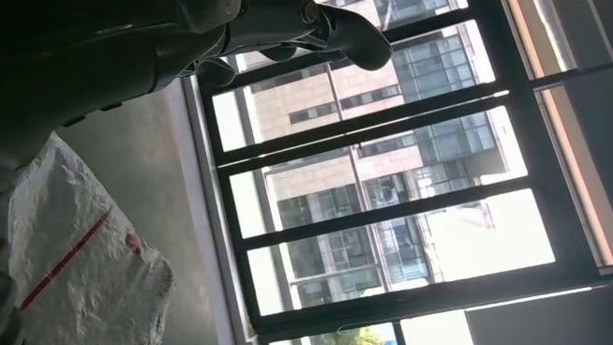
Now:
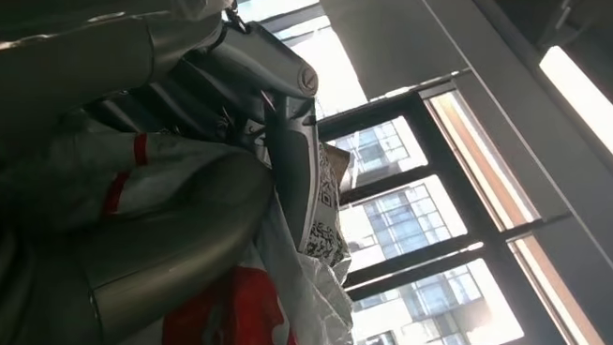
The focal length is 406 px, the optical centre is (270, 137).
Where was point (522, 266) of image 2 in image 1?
[544, 117]
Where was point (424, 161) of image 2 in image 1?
[464, 5]
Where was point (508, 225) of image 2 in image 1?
[539, 74]
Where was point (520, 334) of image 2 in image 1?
[524, 174]
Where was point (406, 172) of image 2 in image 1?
[441, 16]
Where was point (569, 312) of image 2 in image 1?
[578, 159]
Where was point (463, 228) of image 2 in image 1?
[491, 76]
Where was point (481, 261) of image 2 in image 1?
[503, 108]
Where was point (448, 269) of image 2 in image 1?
[467, 115]
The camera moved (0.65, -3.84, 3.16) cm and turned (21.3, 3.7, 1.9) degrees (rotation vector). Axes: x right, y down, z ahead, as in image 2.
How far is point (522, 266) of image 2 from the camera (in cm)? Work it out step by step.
Same point in image 1: (544, 117)
Lens distortion: small
Without the rotation = (544, 117) rotated by (-21.3, -3.7, -1.9) degrees = (521, 261)
Disparity in y = 261 - 266 = -5 px, too small to triangulate
Depth by eye ≈ 218.0 cm
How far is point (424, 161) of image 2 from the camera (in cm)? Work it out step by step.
Same point in image 1: (464, 5)
Lens distortion: small
Without the rotation = (464, 5) rotated by (-21.3, -3.7, -1.9) degrees = (422, 156)
Disparity in y = 156 - 161 = -5 px, too small to triangulate
Depth by eye ≈ 253.3 cm
